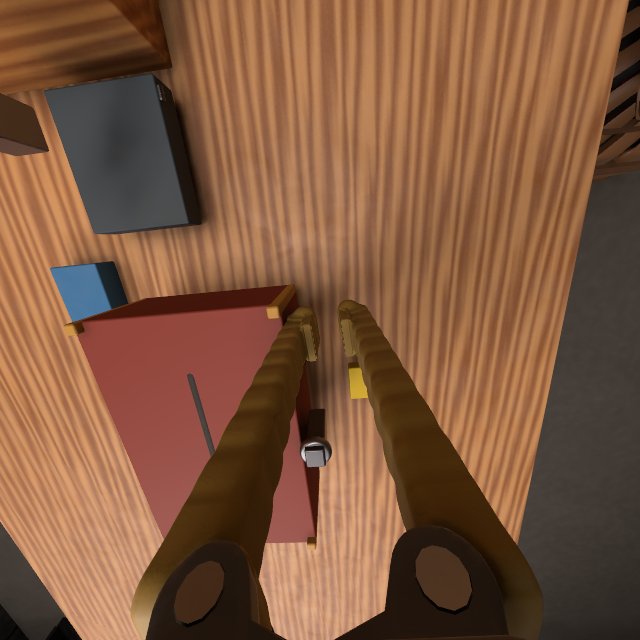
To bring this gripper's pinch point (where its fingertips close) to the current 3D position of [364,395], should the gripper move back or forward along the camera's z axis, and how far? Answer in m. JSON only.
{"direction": "forward", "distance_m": 0.125}

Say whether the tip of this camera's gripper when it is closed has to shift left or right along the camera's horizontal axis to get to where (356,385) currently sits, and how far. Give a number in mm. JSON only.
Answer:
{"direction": "right", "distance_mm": 43}

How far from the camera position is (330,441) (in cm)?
40.9

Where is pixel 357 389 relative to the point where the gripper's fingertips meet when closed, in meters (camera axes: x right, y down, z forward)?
(0.045, 0.092, 0.123)

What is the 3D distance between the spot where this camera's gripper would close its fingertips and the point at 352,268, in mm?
119

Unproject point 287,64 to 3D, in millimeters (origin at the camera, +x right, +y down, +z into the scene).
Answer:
(-33, -263, 261)

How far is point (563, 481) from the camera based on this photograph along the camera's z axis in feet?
4.600

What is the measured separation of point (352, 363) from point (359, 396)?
0.048m

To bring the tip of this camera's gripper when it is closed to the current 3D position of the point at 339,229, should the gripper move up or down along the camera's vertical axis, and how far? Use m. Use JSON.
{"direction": "up", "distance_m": 0.116}

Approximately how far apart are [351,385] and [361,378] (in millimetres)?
18

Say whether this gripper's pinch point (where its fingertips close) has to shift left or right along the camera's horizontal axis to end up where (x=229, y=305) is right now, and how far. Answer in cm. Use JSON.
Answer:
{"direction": "left", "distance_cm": 8.4}

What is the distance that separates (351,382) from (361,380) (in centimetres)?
1.4

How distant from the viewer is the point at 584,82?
25.6 cm

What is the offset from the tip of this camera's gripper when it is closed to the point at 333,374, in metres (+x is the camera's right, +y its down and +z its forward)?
(0.012, 0.074, 0.137)

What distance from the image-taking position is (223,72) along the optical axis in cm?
26.5

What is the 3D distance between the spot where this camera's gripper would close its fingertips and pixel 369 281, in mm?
122

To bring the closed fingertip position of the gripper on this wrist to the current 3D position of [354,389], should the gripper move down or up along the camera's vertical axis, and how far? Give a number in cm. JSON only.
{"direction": "down", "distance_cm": 9.2}

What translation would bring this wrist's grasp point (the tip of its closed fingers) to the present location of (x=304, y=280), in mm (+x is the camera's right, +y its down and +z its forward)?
(-28, -57, 96)

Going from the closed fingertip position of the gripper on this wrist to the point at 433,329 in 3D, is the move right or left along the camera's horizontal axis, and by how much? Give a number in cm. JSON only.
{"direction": "right", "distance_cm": 14.6}

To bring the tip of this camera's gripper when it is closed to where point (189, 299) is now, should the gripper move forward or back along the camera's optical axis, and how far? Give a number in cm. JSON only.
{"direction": "forward", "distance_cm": 2.6}
